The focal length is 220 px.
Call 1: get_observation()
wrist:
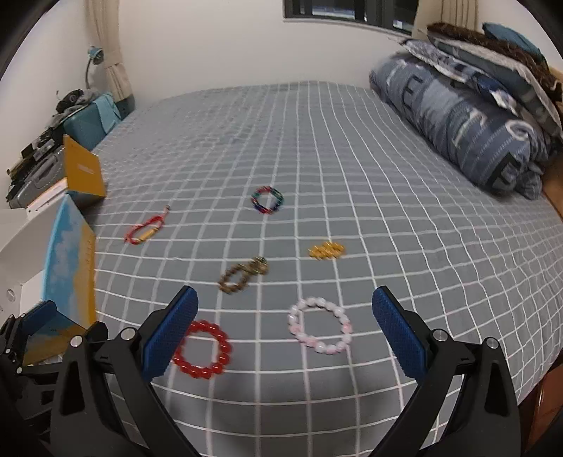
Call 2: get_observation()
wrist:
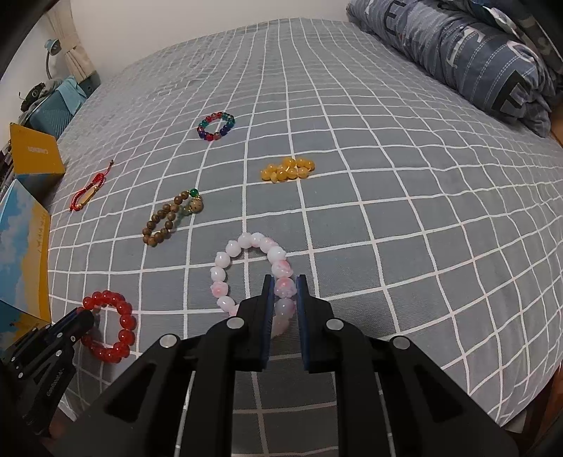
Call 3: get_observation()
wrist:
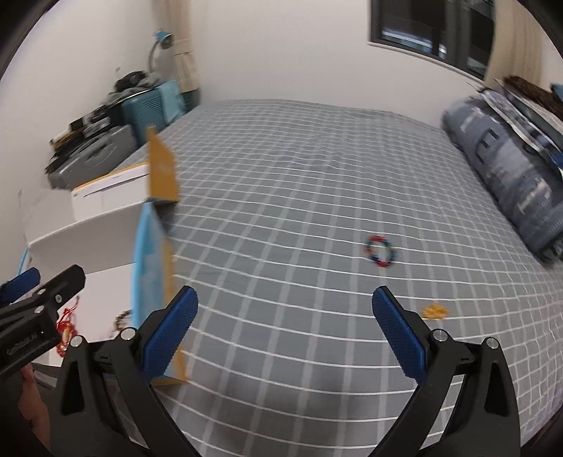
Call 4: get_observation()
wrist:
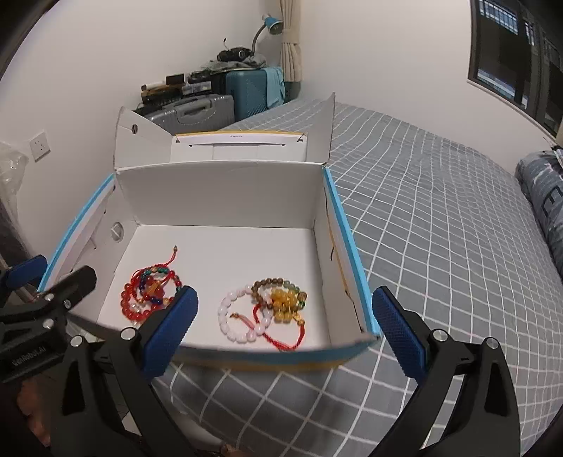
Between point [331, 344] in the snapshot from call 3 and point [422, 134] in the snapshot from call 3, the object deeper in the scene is point [422, 134] in the snapshot from call 3.
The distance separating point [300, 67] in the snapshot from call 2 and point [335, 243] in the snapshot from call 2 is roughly 47.0 cm.
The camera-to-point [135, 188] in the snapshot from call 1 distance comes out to 44.1 cm.
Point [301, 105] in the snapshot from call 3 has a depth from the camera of 97.0 cm.
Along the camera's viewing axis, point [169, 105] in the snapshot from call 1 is 88.9 cm out.
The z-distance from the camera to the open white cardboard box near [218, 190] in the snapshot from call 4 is 30.1 cm.
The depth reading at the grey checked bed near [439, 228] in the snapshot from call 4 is 40.2 cm.
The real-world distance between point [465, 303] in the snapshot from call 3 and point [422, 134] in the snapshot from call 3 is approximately 84.3 cm.
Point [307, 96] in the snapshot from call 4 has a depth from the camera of 116.6 cm.
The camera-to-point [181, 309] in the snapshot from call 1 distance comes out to 8.6 cm.
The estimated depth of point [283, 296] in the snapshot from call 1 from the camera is 25.3 cm.
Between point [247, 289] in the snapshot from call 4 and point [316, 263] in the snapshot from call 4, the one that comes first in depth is point [247, 289] in the snapshot from call 4.
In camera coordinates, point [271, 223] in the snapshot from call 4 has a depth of 35.0 cm.
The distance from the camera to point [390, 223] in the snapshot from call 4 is 39.6 cm.
